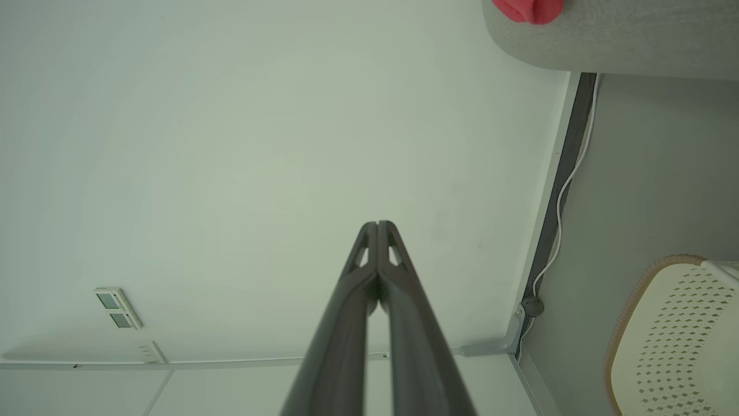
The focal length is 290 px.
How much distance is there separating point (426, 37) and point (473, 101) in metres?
0.15

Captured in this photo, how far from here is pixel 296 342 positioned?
86.2cm

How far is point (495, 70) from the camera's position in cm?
53.7

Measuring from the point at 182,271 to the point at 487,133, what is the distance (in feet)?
2.60

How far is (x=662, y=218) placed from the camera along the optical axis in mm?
411

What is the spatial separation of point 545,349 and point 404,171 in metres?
0.59

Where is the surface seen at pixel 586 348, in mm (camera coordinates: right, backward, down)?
(452, -579, 297)

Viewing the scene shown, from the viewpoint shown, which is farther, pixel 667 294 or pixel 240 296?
pixel 240 296

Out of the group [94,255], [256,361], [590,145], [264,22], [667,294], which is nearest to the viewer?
[667,294]

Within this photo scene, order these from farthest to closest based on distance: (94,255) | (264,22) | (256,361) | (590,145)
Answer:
1. (256,361)
2. (94,255)
3. (590,145)
4. (264,22)

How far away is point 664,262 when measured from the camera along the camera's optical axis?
320 millimetres

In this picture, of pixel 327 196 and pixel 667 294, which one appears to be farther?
pixel 327 196

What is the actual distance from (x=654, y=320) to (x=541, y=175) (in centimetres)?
35.7

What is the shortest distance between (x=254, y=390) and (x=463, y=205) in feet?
2.50

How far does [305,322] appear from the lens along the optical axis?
82.5 cm

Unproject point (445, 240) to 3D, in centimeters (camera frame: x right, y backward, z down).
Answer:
(19.5, -72.7, 8.8)

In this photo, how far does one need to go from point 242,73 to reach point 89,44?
0.832ft

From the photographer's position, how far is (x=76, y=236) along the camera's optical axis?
638 millimetres

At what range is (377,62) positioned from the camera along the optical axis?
1.694 feet

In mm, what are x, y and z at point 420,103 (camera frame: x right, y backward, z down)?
(100, -558, -201)

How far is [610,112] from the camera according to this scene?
0.49 meters

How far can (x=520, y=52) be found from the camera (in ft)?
1.07

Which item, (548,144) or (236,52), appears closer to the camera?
(236,52)
